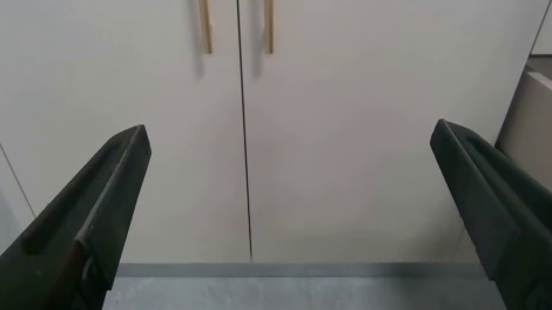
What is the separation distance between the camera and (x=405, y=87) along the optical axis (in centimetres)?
56.1

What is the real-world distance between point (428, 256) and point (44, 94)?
743 mm

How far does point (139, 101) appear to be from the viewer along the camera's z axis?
1.832 feet

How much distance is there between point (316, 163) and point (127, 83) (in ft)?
1.038

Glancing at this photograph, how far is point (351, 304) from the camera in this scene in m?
0.804

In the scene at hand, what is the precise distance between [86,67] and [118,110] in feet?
0.246

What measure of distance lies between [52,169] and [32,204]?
0.098 m

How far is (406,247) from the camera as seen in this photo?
0.756 metres

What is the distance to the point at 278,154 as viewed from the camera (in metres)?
0.621

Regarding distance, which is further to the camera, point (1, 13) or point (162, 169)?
point (162, 169)

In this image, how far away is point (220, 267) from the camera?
0.828m

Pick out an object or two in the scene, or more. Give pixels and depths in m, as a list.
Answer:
- cupboard doors (359,78): 0.550 m

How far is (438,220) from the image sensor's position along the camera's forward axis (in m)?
0.716

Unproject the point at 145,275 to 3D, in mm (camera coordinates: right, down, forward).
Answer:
(-292, 269, 847)

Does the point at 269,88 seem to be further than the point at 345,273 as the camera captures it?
No

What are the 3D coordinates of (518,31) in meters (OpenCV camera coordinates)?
(0.328, -0.168, 0.519)

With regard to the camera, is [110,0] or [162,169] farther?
[162,169]

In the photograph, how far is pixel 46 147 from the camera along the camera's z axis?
0.598 meters
